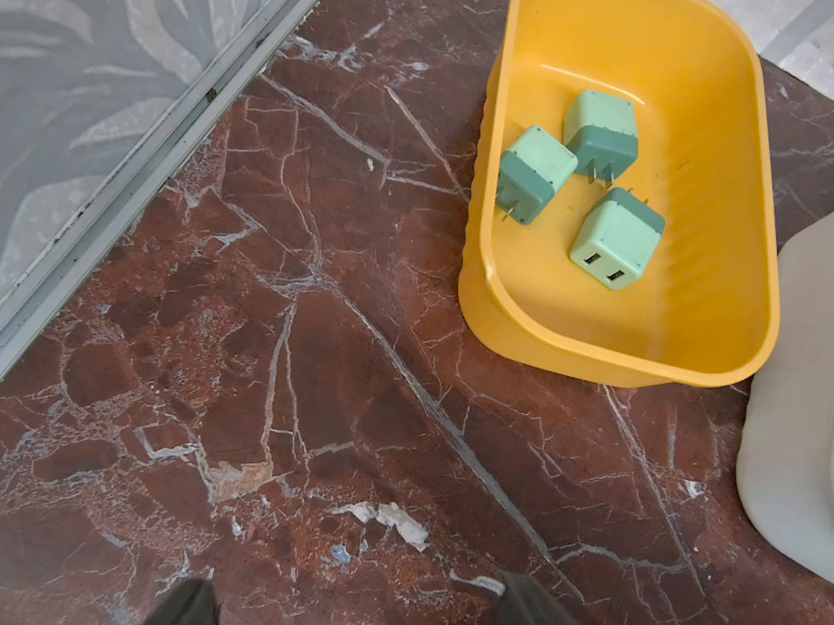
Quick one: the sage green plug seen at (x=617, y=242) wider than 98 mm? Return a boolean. false
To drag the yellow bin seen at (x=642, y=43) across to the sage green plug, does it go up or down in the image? down
